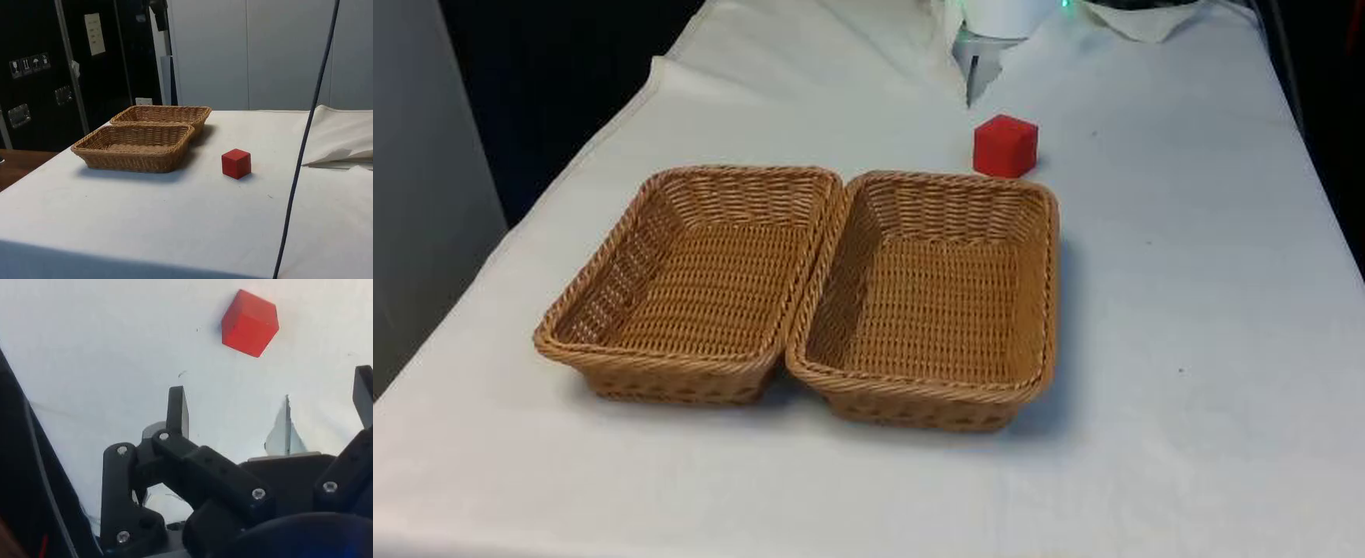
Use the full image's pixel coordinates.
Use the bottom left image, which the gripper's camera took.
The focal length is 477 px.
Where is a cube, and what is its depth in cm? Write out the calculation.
Position in the image: (249, 323)
Edge pixels: (237, 350), (262, 299)
Apparent size = √((262 − 237)² + (350 − 299)²) = 57 px
Actual size ≈ 6.6 cm
Distance from the camera = focal length × actual size ÷ apparent size = 477 × 6.6 ÷ 57 = 55.2 cm
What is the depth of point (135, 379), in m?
0.67
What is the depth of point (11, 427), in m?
1.52
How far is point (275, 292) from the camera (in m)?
0.56
